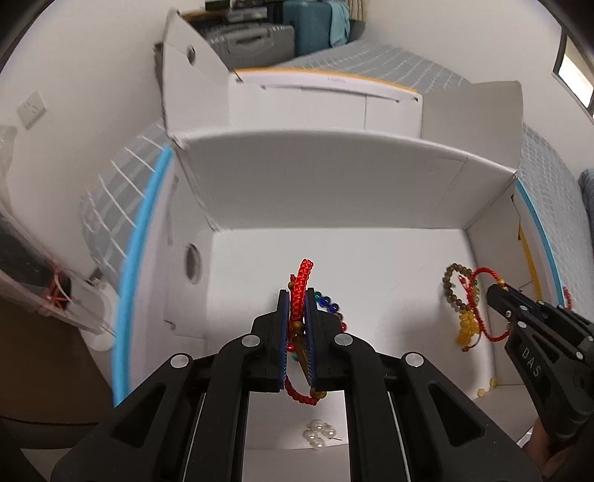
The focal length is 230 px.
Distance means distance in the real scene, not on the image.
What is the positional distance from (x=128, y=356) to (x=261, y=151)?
0.479ft

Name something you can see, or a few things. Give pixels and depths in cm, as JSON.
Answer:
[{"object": "yellow pendant", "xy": [466, 328], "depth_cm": 18.4}]

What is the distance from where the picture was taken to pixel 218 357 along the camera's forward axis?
6.6 cm

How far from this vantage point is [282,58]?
1.979 feet

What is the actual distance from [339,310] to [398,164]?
13.6cm

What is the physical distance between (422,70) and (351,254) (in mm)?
945

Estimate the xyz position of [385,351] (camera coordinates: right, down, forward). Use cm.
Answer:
(8.3, 9.9, 18.3)

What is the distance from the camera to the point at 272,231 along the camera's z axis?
0.235m

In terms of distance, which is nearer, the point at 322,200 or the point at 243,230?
the point at 322,200

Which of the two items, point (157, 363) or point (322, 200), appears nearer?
point (157, 363)

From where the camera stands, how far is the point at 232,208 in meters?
0.202

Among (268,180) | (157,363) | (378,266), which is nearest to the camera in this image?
(157,363)

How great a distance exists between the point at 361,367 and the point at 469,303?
0.227m

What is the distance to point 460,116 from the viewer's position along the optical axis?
0.229m

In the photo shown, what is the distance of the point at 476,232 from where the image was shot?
0.229m

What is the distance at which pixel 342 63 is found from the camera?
0.577m

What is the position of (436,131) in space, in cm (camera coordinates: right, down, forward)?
(23.7, -19.0, 29.7)

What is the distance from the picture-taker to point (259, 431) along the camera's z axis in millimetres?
145
